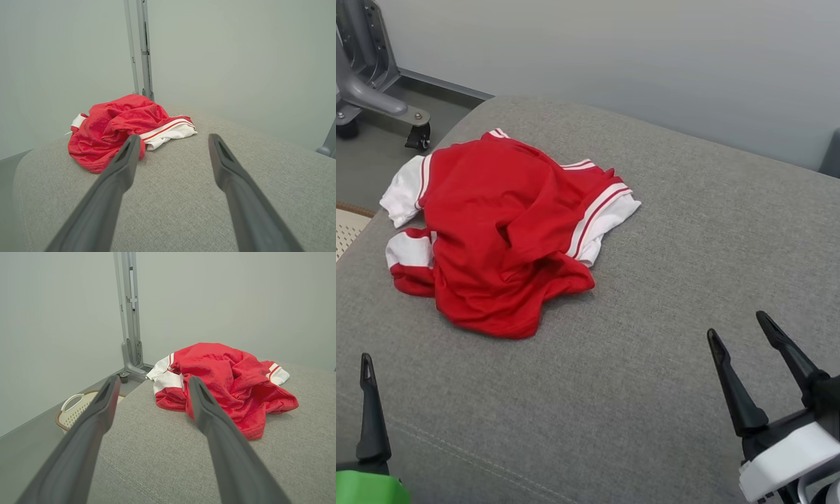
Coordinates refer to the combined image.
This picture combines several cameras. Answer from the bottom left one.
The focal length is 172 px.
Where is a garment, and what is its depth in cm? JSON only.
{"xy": [226, 381], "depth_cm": 27.5}
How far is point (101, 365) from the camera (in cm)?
97.5
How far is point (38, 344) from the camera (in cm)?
69.4
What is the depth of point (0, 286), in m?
0.552
